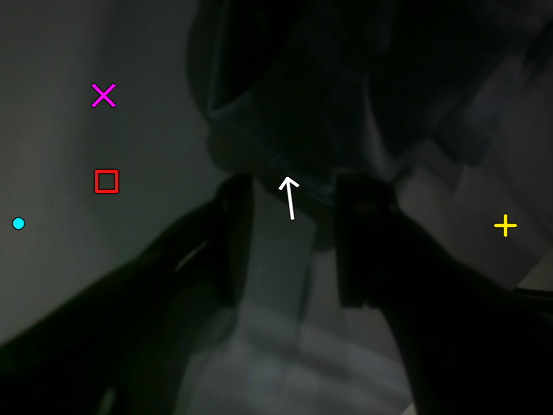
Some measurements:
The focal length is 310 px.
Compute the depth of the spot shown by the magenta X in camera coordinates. about 107 millimetres
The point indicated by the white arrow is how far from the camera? about 119 millimetres
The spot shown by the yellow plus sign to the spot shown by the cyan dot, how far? about 194 millimetres
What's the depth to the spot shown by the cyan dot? about 100 millimetres
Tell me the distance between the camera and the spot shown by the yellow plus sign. about 144 millimetres
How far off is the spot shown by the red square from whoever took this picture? about 106 millimetres
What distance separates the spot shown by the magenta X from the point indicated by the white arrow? about 66 millimetres
